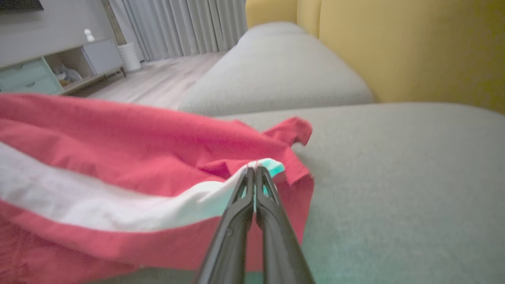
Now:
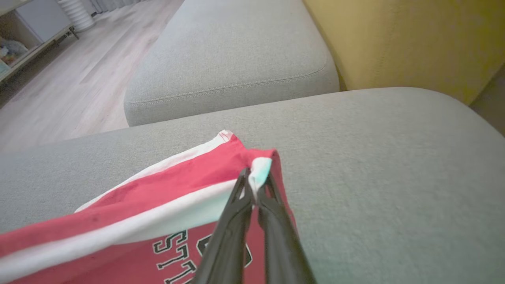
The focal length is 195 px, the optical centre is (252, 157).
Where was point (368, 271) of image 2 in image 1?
[466, 206]
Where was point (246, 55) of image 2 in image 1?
[293, 78]
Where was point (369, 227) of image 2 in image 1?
[454, 176]
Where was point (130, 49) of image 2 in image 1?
[171, 87]
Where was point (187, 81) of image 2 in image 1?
[240, 93]
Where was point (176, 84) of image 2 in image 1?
[230, 95]
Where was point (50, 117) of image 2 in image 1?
hidden
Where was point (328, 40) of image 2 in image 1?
[362, 78]
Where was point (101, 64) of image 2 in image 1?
[144, 96]
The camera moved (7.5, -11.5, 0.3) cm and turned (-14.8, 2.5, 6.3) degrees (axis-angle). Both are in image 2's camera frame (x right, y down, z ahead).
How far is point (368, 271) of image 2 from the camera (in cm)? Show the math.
Match in image 1: (466, 206)
Lens distortion: too large to triangulate
Depth ≈ 16.1 cm
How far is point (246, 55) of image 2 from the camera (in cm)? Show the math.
Match in image 1: (293, 78)
Lens distortion: small
With the camera's turn undone = (293, 78) rotated by (14.8, -2.5, -6.3) degrees = (277, 7)
Shift in y = 7 − 55 = -48 px
Pixels from centre = 7 − 157 = -150 px
Depth = (focal length × move down − pixels from centre × move ahead) ÷ shift = (195 × (-11.5) − (-150) × 0.3) ÷ (-48) = (-2242.5 − (-45)) ÷ (-48) = -2197.5 ÷ (-48) = 45.8 cm
